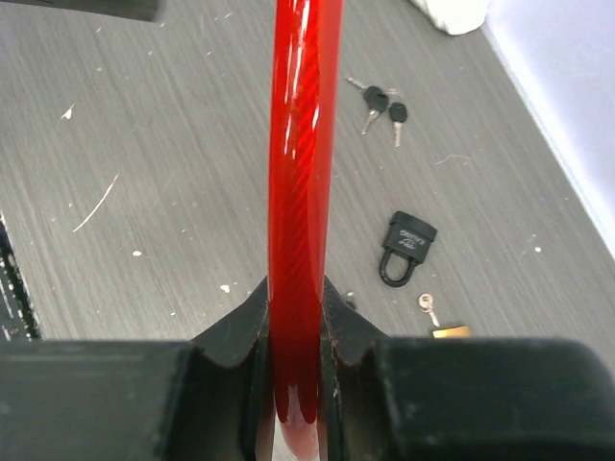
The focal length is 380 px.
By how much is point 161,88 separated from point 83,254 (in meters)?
0.223

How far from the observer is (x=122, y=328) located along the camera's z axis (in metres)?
0.405

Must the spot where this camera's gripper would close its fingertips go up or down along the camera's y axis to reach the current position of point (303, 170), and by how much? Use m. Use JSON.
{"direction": "up", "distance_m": 0.030}

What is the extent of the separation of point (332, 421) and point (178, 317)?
1.264 ft

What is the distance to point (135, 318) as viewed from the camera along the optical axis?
41.0 cm

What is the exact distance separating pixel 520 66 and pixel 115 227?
616mm

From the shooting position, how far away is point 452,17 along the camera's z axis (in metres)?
0.549

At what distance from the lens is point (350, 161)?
19.45 inches

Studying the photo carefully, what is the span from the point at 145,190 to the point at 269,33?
10.84 inches

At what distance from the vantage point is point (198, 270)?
1.417 feet

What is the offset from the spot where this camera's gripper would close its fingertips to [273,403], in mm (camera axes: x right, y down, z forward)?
(-6, 28, -47)

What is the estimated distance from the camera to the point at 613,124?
0.492m

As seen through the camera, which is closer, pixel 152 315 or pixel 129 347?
pixel 129 347

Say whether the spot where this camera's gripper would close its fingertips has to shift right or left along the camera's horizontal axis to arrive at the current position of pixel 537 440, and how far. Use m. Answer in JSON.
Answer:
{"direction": "right", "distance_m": 0.021}

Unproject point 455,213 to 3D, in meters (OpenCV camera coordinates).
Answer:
(0.206, -0.028, 0.504)

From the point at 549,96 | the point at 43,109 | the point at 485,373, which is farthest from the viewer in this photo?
the point at 549,96

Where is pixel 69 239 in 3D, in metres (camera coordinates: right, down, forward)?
(-0.258, 0.005, 0.415)

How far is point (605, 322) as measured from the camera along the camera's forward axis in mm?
507

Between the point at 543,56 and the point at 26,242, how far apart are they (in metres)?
0.713

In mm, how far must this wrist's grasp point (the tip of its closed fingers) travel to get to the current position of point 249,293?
296

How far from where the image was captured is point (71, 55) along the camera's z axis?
1.515 ft

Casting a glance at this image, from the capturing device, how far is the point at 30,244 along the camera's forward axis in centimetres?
40.8

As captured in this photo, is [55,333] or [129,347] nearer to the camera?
[129,347]

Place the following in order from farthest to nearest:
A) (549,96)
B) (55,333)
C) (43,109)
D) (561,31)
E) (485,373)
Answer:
(549,96) → (561,31) → (43,109) → (55,333) → (485,373)

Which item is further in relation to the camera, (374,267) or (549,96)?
(549,96)

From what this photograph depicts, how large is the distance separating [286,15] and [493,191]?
0.530m

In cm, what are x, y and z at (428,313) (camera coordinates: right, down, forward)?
(15.6, 9.8, 46.7)
